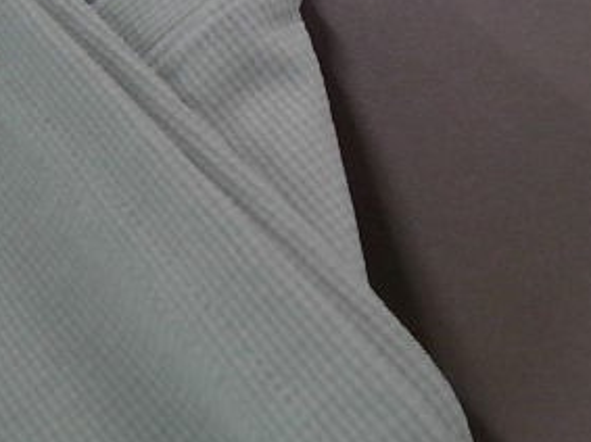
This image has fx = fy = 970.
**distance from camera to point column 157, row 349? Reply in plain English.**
The distance from the camera to point column 157, row 349 is 18.0 centimetres.

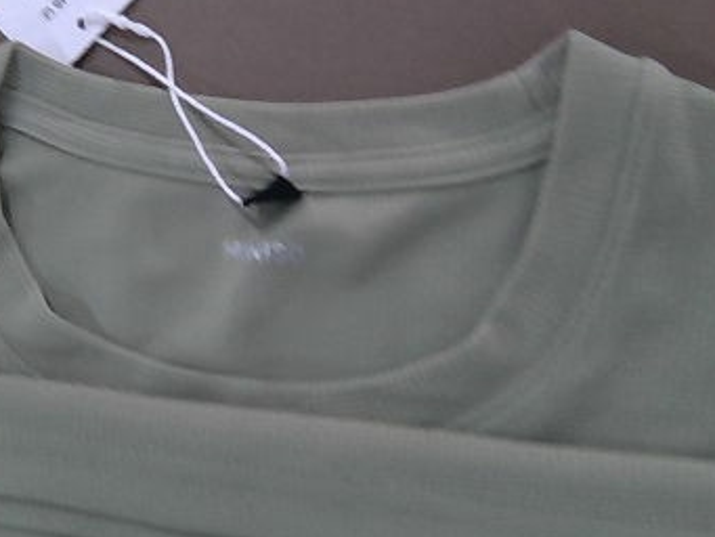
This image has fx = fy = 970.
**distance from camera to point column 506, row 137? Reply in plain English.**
The distance from the camera to point column 506, row 137 is 27.5 centimetres.

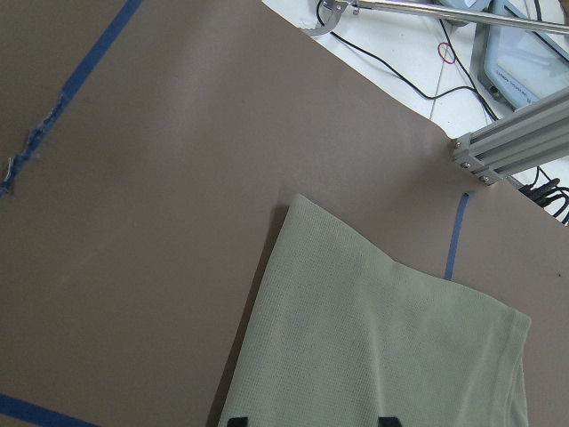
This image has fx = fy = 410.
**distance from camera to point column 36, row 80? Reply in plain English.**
The distance from the camera to point column 36, row 80 is 30.4 centimetres.

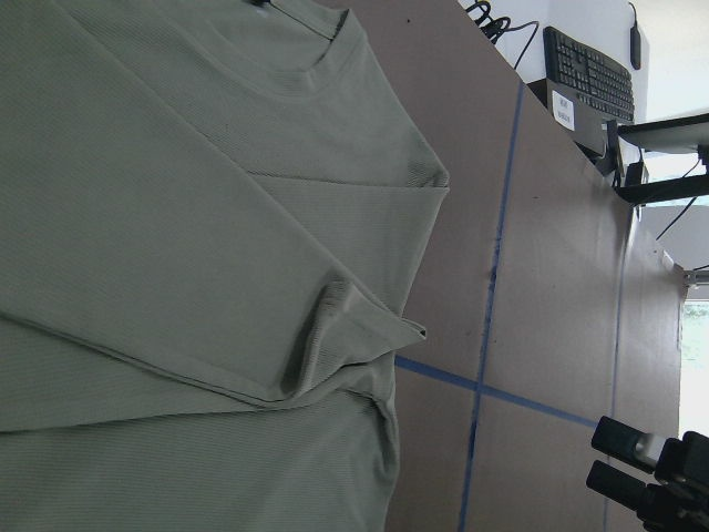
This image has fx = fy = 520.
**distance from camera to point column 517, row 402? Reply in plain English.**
The distance from the camera to point column 517, row 402 is 63.1 centimetres.

